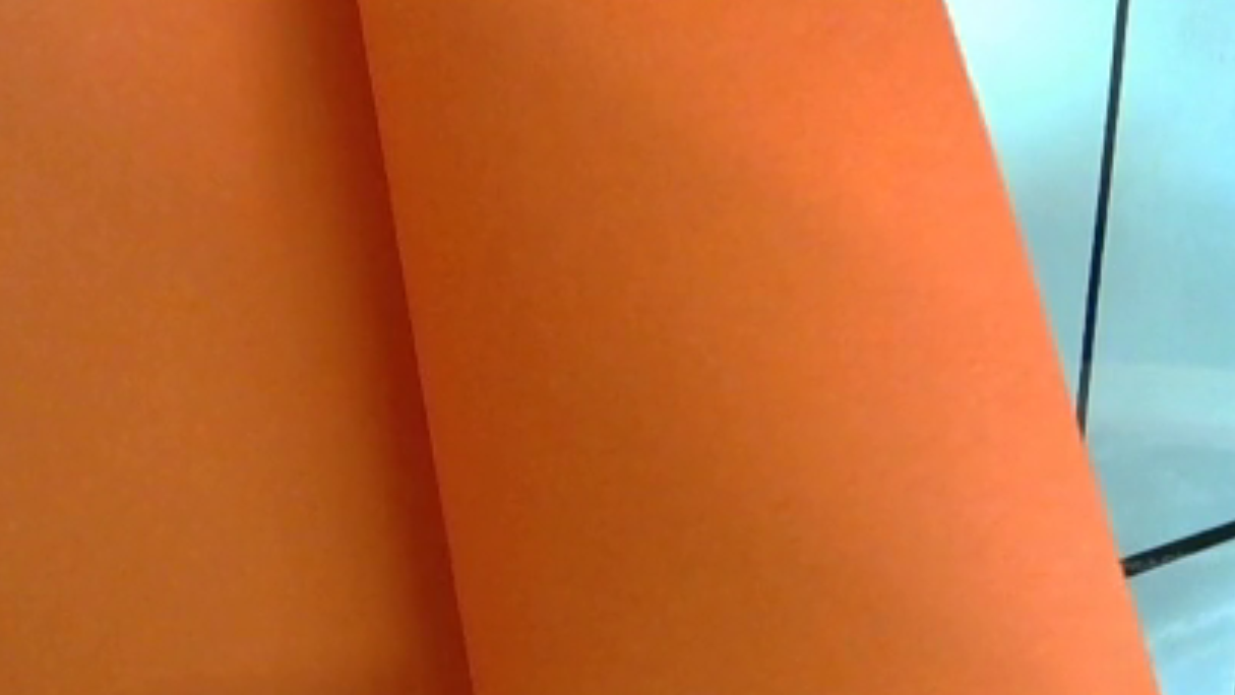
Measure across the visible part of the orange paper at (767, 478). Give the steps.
Physical size ≈ 4.8 cm
Edge pixels: (448, 537), (1072, 422)
Size in pixels = √((1072 - 448)² + (537 - 422)²) = 635 px
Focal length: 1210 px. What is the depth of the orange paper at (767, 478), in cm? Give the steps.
Distance from the camera = focal length · physical size / size in pixels = 1210 · 4.8 / 635 = 9.1 cm
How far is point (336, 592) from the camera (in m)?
0.098
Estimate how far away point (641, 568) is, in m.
0.089
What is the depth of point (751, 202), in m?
0.085
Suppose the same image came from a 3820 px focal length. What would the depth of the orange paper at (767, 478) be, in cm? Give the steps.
Distance from the camera = focal length · physical size / size in pixels = 3820 · 4.8 / 635 = 28.9 cm
